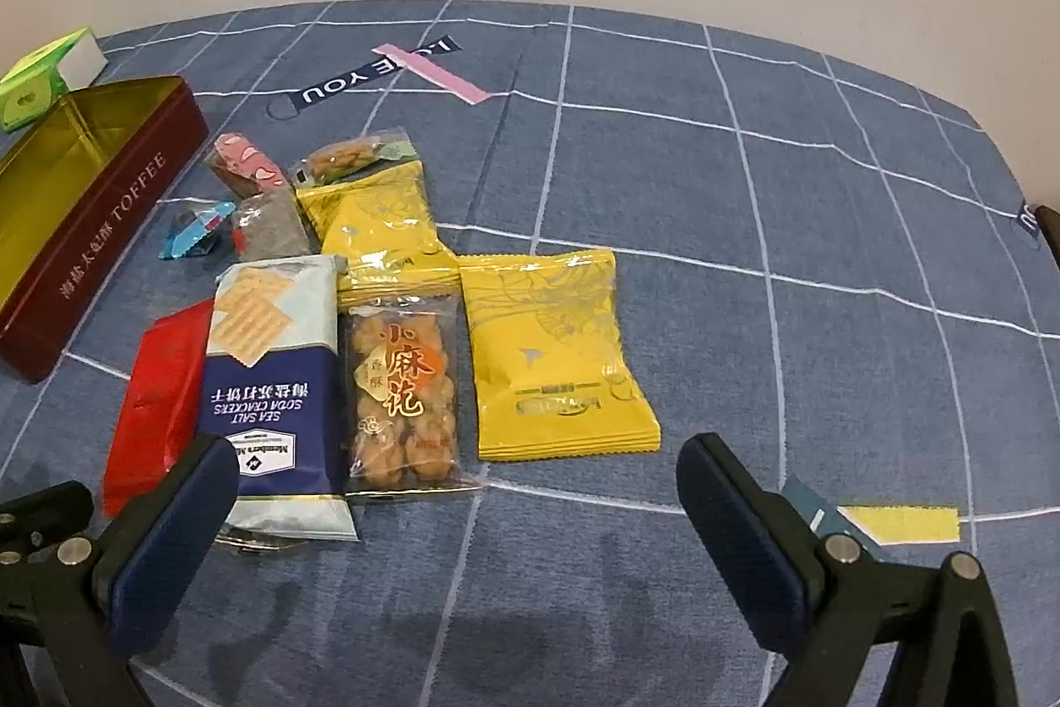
what is distance of the large yellow packet at x=555, y=390 to the camera 7.6 inches
Before the grasp: does the large yellow packet at x=555, y=390 fit within a 1.3 inches grip aperture? True or false? false
How much distance lies between the large yellow packet at x=555, y=390 and the red packet at x=155, y=424, point to point? 6.6 inches
